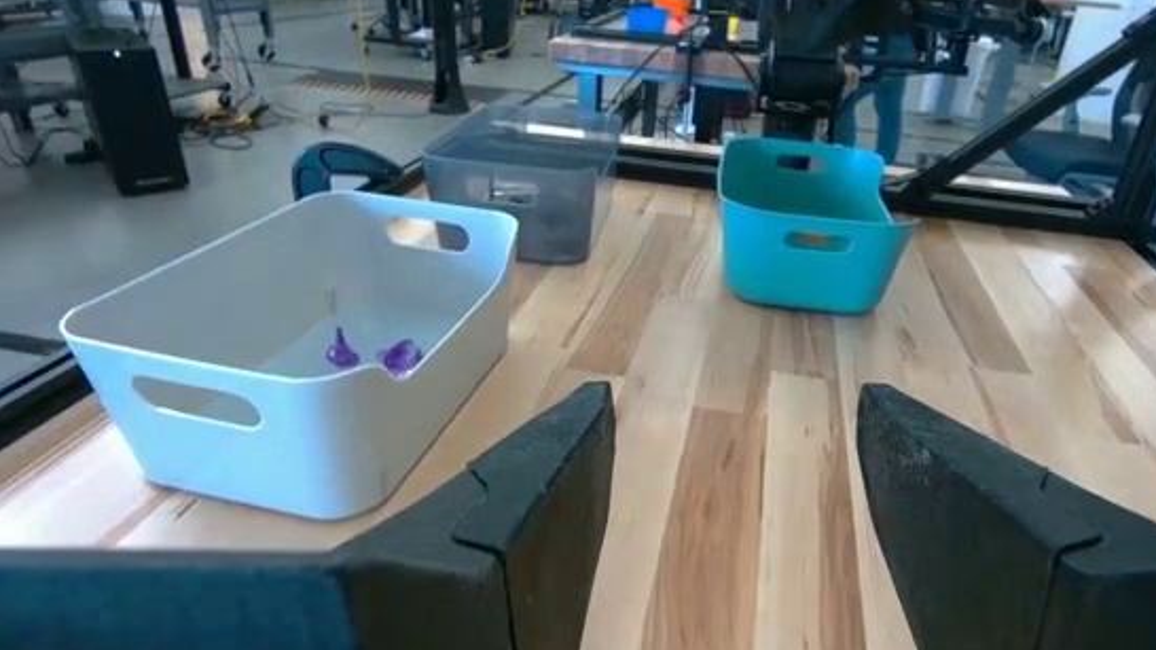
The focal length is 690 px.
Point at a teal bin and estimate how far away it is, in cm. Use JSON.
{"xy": [814, 238], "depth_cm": 49.2}
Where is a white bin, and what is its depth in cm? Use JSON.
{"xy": [267, 430], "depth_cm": 27.9}
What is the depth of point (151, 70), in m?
2.800
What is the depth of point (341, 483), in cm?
29.6
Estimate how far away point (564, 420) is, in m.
0.089
